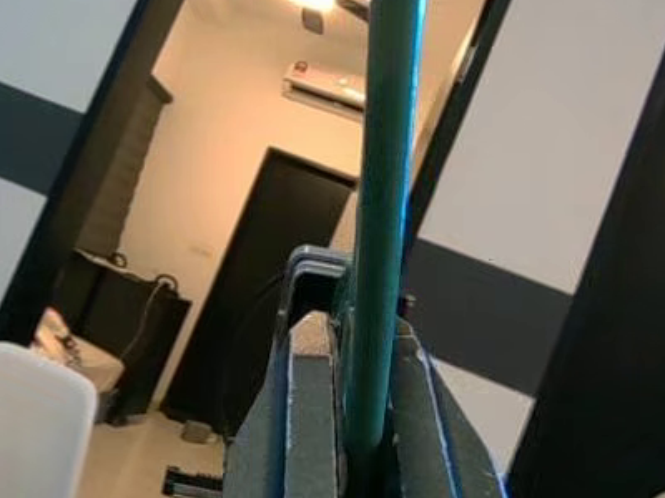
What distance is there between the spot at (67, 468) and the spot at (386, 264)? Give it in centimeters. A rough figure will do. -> ~95 cm
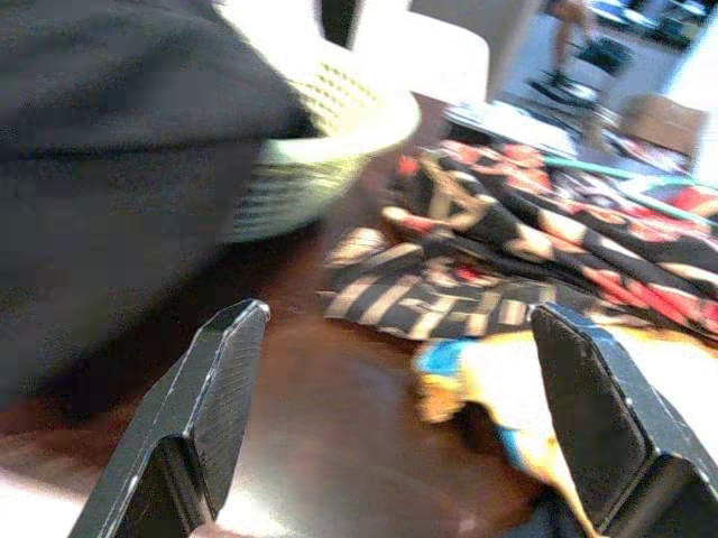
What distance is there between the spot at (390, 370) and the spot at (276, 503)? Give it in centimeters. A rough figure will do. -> ~9 cm
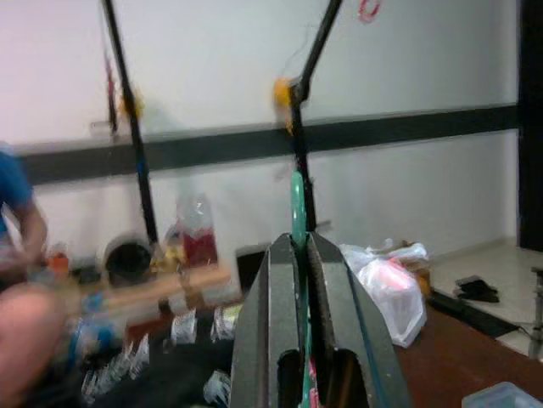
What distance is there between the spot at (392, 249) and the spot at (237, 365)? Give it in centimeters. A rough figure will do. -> ~81 cm
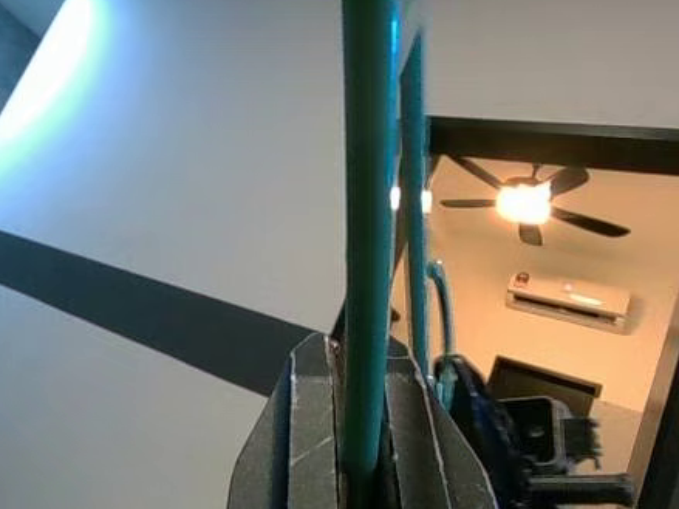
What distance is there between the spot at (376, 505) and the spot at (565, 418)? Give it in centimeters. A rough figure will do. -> ~29 cm
